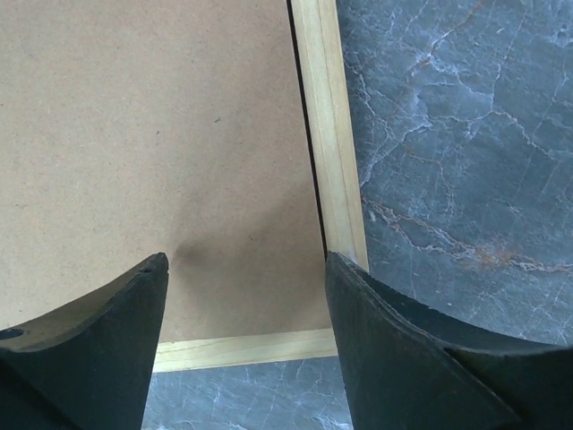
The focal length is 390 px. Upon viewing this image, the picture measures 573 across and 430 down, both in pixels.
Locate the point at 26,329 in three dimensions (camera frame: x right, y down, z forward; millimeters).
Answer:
(-53, 23, 73)

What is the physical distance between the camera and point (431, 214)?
0.543 feet

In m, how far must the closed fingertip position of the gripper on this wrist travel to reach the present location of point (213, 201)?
0.027

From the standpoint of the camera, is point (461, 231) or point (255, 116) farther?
point (461, 231)

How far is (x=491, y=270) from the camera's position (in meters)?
0.170

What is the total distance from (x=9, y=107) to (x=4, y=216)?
4.6 cm

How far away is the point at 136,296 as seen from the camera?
103 mm

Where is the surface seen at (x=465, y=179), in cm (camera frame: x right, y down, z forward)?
(7.1, -1.4, 16.2)

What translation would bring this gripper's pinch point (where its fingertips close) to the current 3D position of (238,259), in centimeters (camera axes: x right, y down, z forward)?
(-0.4, 0.1, 1.1)

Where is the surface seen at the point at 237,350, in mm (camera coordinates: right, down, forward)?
(-22, 62, 174)

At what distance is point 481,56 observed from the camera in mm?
151

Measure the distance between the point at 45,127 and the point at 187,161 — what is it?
0.060m

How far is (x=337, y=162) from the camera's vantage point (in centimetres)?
14.8

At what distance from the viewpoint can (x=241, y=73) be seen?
142mm

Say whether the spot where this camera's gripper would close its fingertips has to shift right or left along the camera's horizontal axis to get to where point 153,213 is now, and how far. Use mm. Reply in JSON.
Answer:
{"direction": "left", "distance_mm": 38}

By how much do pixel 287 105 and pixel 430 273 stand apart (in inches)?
3.67

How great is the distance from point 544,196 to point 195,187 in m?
0.138

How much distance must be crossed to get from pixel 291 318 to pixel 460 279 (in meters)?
0.074

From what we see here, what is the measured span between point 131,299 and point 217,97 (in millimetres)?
82

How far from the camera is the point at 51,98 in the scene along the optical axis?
145 millimetres

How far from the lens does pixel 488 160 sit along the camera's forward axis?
0.525ft

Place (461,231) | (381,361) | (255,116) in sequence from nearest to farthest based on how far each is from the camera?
(381,361)
(255,116)
(461,231)

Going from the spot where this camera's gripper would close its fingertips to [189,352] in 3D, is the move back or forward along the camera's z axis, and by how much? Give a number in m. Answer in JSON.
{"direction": "forward", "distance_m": 0.026}

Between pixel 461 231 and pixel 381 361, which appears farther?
pixel 461 231

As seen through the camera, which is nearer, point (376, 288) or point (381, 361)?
point (381, 361)

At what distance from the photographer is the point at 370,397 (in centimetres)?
9.5

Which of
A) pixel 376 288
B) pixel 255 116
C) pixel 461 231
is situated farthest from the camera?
pixel 461 231
